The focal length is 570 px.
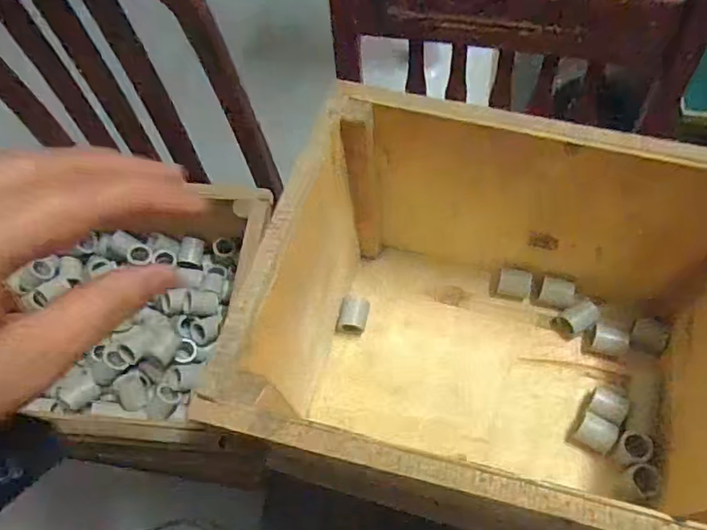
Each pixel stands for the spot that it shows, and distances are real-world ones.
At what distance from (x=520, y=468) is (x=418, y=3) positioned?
0.514m

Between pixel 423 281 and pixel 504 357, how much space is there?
13.3 centimetres

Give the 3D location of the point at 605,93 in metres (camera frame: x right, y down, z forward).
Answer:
(0.284, -0.192, 0.633)

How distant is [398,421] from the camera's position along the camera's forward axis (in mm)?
616

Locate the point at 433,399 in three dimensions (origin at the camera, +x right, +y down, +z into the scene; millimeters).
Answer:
(91, 150, 625)

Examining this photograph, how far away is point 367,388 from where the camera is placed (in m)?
0.640

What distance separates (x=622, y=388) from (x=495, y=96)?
0.368 m

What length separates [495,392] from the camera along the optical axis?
626 millimetres

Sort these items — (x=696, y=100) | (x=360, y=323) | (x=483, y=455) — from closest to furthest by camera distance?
(x=483, y=455) < (x=360, y=323) < (x=696, y=100)

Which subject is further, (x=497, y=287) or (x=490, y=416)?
(x=497, y=287)

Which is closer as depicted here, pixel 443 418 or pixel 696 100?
pixel 443 418

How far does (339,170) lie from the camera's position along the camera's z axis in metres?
0.539

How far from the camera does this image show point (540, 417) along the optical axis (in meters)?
0.606

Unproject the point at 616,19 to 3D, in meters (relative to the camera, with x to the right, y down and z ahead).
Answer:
(0.276, -0.255, 0.591)

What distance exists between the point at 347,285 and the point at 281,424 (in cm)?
31.4

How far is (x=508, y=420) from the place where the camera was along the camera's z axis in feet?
1.998

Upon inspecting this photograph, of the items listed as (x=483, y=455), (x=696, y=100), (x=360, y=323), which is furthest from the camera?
(x=696, y=100)

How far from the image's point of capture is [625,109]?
632 mm

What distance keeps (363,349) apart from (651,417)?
31.9 centimetres

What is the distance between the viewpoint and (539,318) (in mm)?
657

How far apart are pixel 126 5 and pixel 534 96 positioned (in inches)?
18.14

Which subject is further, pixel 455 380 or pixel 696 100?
pixel 696 100

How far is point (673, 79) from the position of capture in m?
0.597
